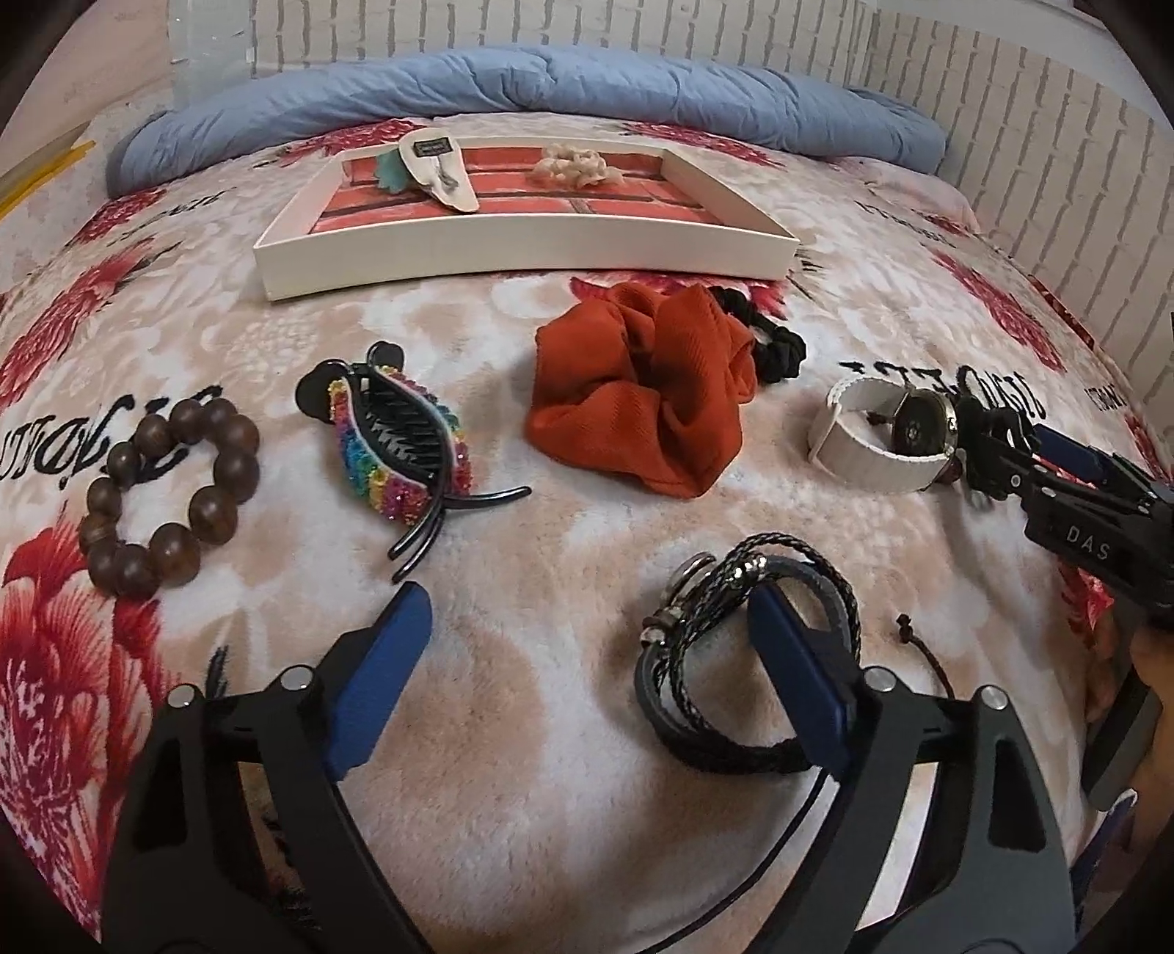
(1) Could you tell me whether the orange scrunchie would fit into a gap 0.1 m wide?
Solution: yes
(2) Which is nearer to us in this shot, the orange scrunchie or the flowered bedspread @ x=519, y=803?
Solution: flowered bedspread
